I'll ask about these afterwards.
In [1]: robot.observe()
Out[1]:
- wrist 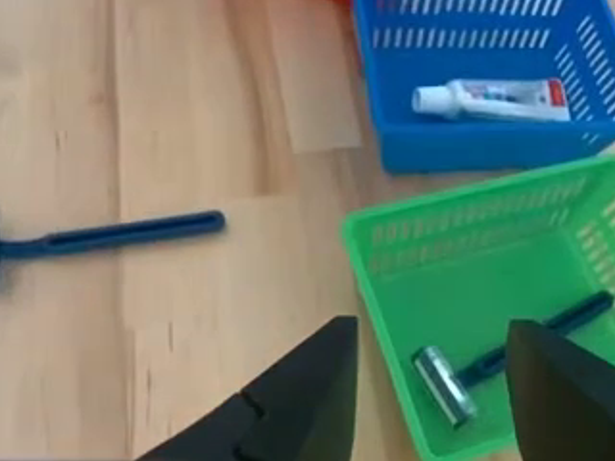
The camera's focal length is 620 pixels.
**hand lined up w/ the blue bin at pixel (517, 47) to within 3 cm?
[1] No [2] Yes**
1

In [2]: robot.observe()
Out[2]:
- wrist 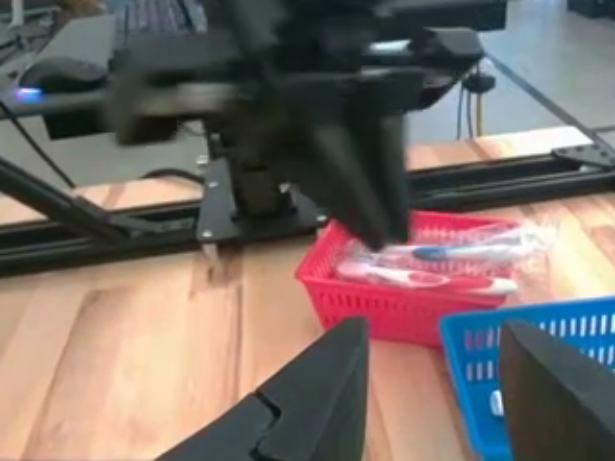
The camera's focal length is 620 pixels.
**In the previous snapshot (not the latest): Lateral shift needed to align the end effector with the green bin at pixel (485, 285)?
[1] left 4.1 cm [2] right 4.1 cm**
2

